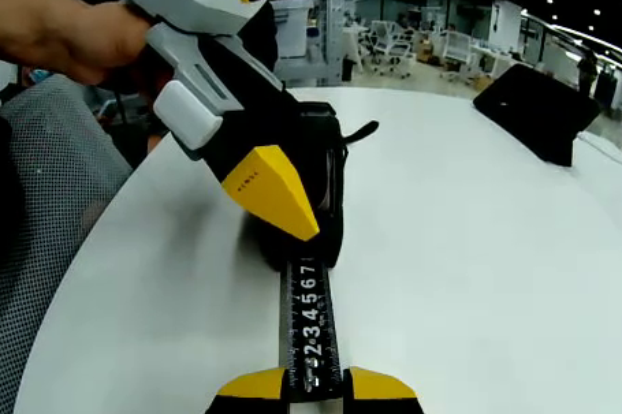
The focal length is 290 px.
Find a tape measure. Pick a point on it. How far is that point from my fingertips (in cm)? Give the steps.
Where the fingertips would meet: at (326, 358), depth ≈ 12.5 cm
Tape measure: at (312, 350), depth ≈ 11.8 cm
Forward = object depth - fingertip depth = 11.8 - 12.5 = -0.7 cm
Right of the fingertips ≈ -0.6 cm
Down from the fingertips ≈ -0.8 cm
Distance = sqrt(forward^2 + right^2 + down^2) = sqrt((-0.7)^2 + (-0.6)^2 + (-0.8)^2) = 1.2 cm
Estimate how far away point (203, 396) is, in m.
0.118
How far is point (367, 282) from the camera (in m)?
0.174
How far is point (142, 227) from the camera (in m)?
0.211
